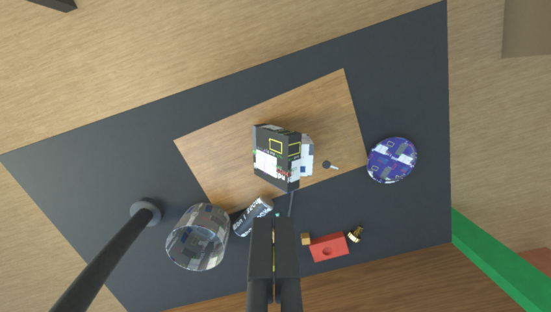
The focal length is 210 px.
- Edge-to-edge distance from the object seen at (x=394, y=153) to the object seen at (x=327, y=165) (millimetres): 75
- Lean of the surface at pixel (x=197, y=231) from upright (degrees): 90
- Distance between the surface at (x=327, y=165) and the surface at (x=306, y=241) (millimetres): 254
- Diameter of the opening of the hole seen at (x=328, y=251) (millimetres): 36
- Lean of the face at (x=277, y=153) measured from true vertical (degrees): 39
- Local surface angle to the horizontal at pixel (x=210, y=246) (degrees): 86
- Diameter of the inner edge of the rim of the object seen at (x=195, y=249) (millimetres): 149
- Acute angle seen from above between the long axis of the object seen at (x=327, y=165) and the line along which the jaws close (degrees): 21
